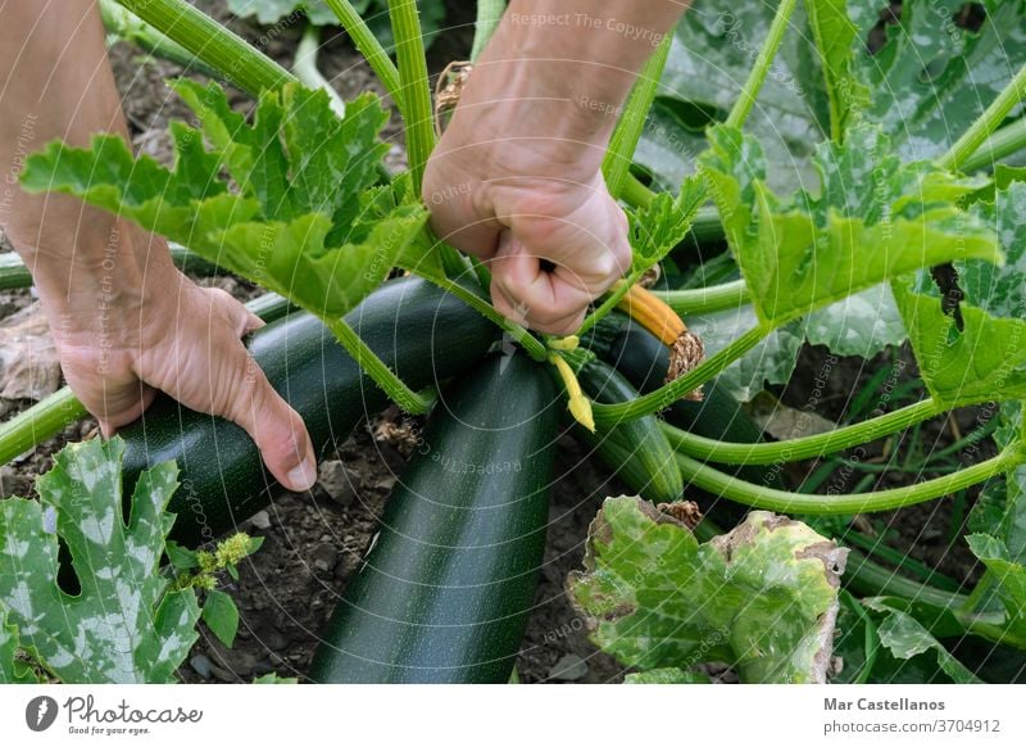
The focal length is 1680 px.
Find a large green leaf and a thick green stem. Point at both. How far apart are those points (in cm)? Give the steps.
Large green leaf: pixel (272, 197), depth ≈ 89.1 cm
Thick green stem: pixel (847, 499), depth ≈ 105.7 cm
Offset across the image ≈ 37.9 cm
Depth offset = 105.7 − 89.1 = 16.6 cm
Total distance = √(offset across the image² + depth offset²) = √(37.9² + 16.6²) = 41.4 cm
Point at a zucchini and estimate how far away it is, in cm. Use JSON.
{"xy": [312, 390], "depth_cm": 109.2}
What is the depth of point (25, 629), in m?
0.962
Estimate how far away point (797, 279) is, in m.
0.892
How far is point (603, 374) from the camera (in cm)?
115.0
